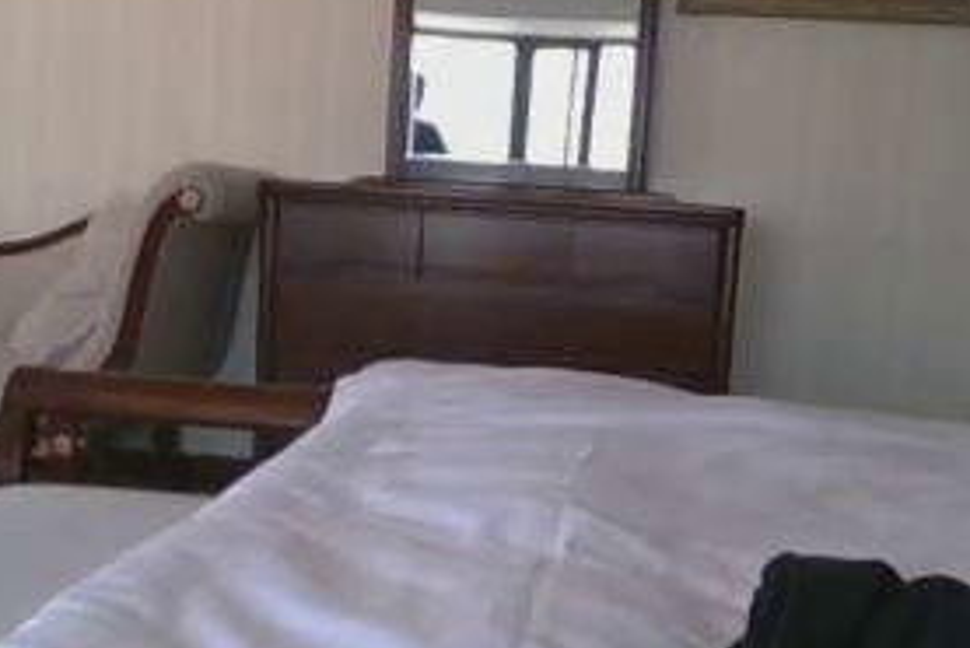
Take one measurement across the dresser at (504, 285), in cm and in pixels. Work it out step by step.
Physical size ~ 112.3 cm
Edge pixels: (259, 279), (735, 291)
Size in the image = sqrt((735 - 259)**2 + (291 - 279)**2) = 476 px
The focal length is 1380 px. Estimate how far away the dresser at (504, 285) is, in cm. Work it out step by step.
Distance = focal length * physical size / size in the image = 1380 * 112.3 / 476 = 325.6 cm
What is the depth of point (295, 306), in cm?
329.8
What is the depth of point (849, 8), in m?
3.519
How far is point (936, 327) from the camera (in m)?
3.612
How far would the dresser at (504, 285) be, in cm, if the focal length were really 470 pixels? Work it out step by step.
Distance = focal length * physical size / size in the image = 470 * 112.3 / 476 = 110.9 cm
